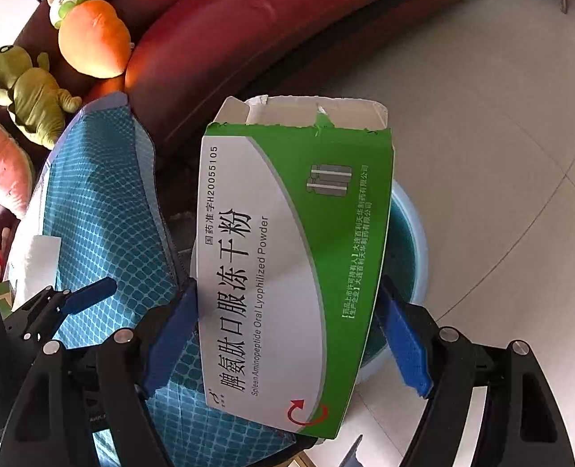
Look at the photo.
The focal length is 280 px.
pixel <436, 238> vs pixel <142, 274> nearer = pixel <142, 274>
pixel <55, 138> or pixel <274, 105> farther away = pixel <55, 138>
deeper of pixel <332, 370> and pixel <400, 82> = pixel <400, 82>
